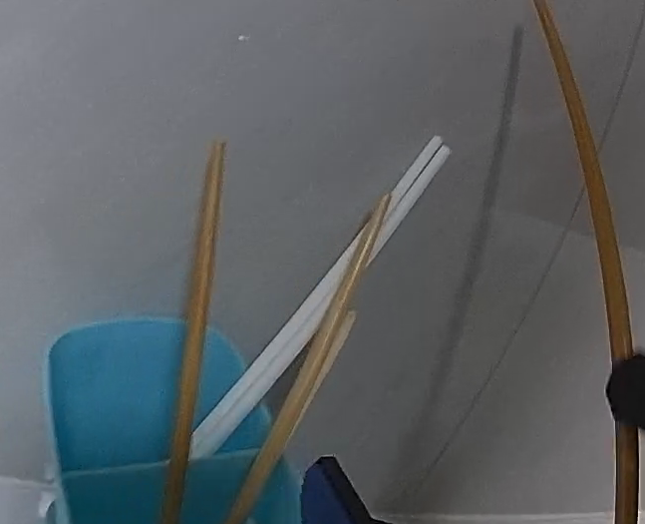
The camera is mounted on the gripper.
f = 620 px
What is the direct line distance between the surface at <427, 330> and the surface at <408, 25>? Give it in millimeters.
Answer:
142 millimetres.
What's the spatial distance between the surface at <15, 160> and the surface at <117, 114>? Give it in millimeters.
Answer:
43 millimetres.
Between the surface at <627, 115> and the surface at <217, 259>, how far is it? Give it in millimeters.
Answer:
199 millimetres.
